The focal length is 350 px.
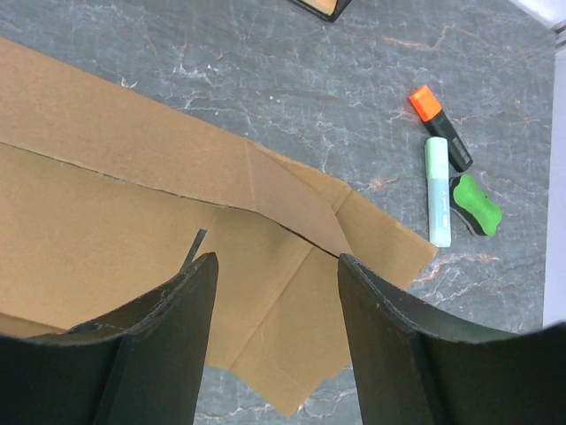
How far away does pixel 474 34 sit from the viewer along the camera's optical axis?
0.442m

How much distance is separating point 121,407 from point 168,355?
22 millimetres

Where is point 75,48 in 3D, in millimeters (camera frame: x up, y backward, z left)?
(127, -263, 158)

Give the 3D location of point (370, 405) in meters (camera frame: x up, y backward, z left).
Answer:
(-0.054, -0.097, -0.025)

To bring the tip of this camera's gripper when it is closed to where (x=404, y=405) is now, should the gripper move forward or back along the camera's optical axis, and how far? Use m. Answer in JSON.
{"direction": "back", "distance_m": 0.077}

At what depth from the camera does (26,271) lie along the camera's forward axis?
23.1 centimetres

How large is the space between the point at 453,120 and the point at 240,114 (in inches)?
10.19

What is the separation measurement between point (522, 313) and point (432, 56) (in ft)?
1.060

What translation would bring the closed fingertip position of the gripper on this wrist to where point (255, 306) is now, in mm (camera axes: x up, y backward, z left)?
(-52, -121, 19)

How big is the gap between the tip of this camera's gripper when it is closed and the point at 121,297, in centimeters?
15.9

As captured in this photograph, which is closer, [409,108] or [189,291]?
[189,291]

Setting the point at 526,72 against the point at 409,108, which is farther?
the point at 526,72

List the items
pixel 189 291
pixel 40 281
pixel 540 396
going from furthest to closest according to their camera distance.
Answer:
pixel 40 281, pixel 189 291, pixel 540 396

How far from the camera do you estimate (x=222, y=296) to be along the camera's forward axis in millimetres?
266

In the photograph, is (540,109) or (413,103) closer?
(413,103)

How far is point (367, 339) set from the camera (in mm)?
100

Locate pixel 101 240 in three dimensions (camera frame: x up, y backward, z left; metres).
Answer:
(-0.019, -0.248, 0.130)

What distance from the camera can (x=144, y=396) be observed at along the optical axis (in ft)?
0.233

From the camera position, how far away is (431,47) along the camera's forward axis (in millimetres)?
408

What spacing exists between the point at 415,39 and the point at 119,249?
387mm

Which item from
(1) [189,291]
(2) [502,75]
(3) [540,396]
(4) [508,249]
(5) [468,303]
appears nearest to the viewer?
(3) [540,396]

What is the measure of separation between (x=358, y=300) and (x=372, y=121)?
0.287m

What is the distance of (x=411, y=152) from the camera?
37.4 cm

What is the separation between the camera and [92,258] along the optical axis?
24.5 cm

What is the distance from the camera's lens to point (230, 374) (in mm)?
273

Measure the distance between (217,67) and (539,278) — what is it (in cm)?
44.7

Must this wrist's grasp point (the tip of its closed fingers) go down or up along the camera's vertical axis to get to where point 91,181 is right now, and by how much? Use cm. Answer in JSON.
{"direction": "up", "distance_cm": 4.4}
